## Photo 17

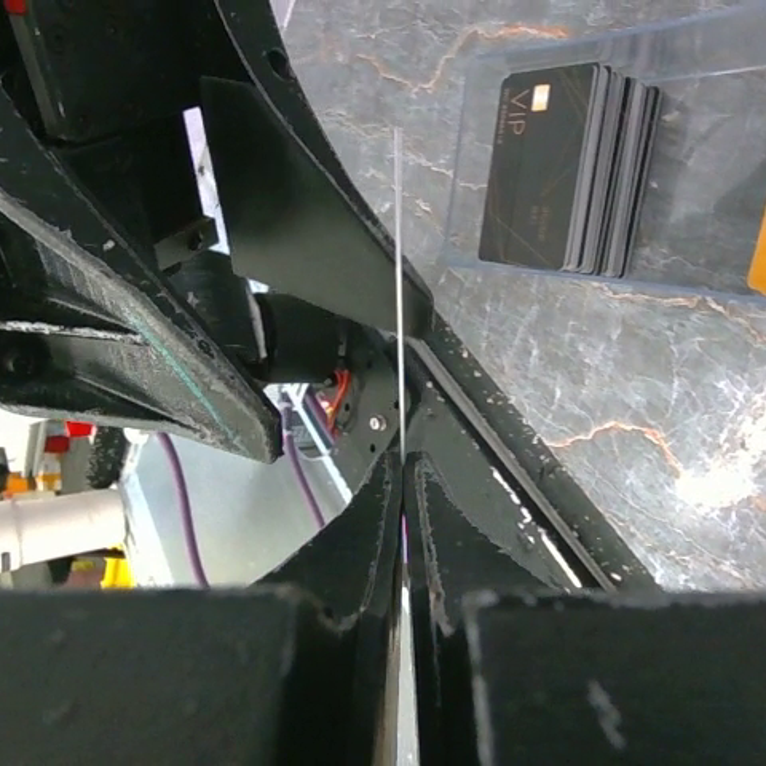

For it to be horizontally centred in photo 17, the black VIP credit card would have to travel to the left.
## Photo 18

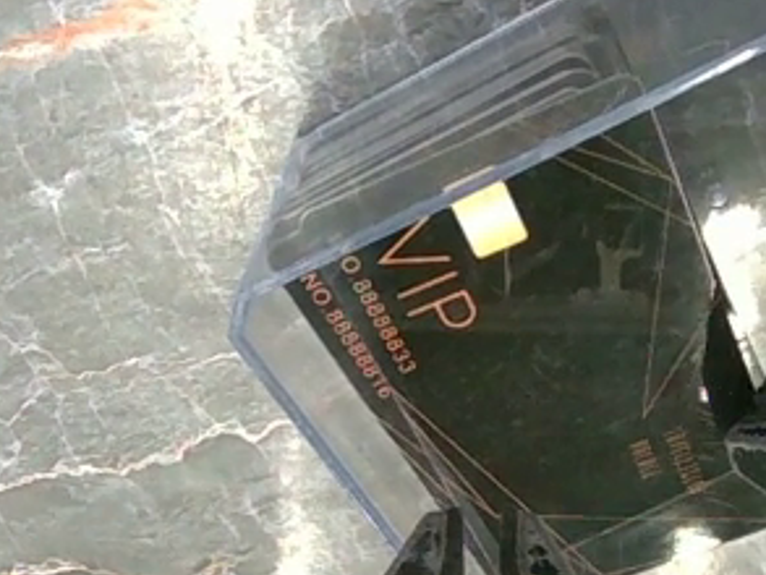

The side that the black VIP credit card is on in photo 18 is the right.
